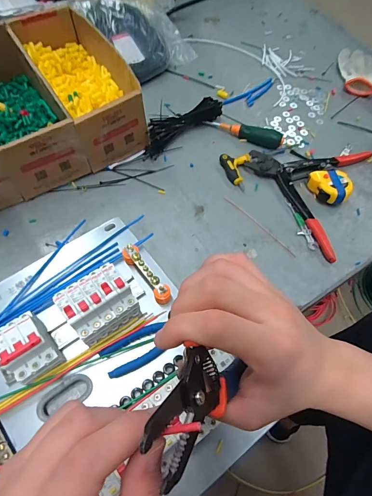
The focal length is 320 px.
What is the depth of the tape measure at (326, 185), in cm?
61.2
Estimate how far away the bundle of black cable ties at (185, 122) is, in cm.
65.0
